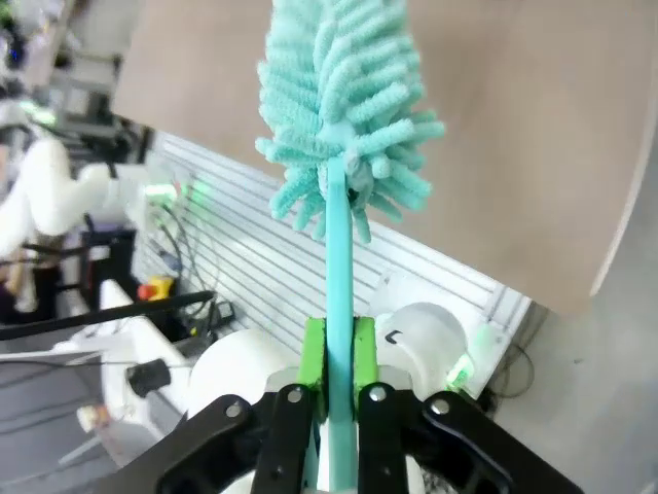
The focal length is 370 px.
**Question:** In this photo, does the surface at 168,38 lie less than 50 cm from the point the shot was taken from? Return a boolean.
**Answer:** False

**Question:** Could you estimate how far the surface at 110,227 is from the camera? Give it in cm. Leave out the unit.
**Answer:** 216.7

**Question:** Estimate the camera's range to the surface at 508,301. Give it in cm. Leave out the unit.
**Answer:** 51.7

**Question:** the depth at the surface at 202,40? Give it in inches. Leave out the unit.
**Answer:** 25.9

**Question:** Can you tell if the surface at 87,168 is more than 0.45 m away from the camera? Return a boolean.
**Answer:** True

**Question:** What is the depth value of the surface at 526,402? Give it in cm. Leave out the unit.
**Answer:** 115.6

